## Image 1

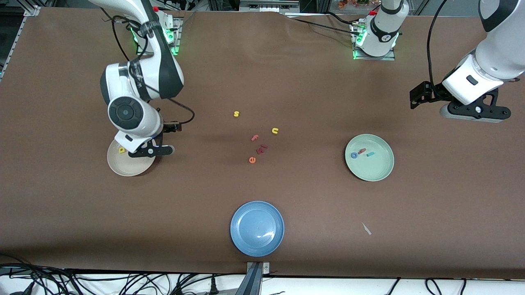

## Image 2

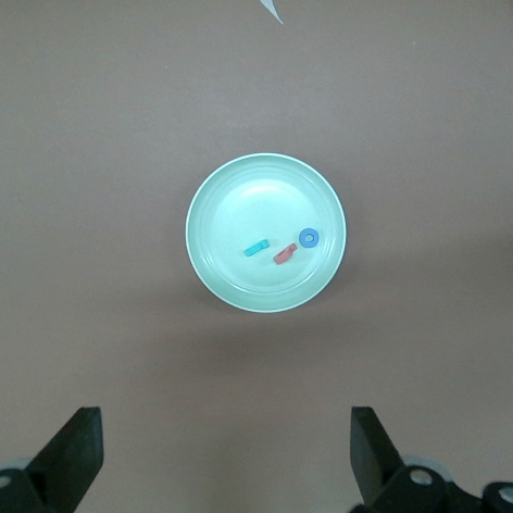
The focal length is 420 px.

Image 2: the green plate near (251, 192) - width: 19.6cm
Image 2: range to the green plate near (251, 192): 53.1cm
